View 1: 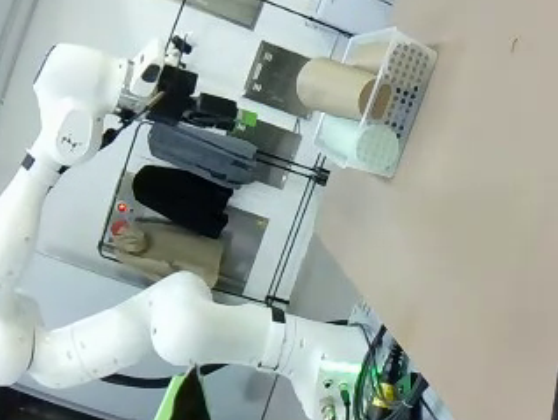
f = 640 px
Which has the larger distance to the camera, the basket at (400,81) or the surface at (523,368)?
The basket at (400,81)

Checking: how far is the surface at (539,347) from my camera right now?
45.1 centimetres

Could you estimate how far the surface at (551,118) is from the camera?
53.0 centimetres

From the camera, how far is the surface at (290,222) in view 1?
454.8 centimetres

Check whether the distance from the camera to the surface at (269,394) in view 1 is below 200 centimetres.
No

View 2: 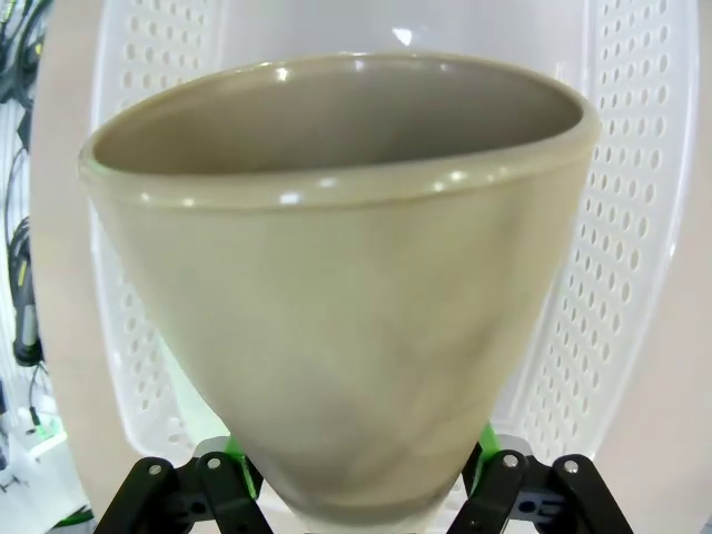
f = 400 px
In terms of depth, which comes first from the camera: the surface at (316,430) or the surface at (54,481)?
The surface at (316,430)

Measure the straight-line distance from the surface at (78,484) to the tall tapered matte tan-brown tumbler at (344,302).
65.9 centimetres

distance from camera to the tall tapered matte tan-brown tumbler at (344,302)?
5.3 centimetres

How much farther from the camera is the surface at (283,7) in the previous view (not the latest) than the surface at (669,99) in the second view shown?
417.2 centimetres

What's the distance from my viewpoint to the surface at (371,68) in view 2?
10.4 centimetres

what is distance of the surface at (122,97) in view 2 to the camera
13.1 centimetres

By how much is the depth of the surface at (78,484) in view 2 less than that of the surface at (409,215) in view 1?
32.9 centimetres

